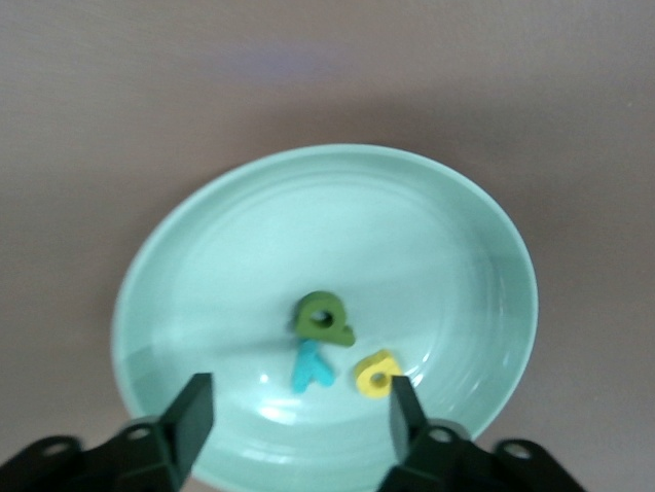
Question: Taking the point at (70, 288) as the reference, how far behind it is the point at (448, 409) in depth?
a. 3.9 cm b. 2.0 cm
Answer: a

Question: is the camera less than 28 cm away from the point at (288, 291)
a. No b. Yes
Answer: b

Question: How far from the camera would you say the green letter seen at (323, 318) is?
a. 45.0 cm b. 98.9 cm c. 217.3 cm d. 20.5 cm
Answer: d

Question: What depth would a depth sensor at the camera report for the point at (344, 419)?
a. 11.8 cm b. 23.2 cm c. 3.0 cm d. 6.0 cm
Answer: b

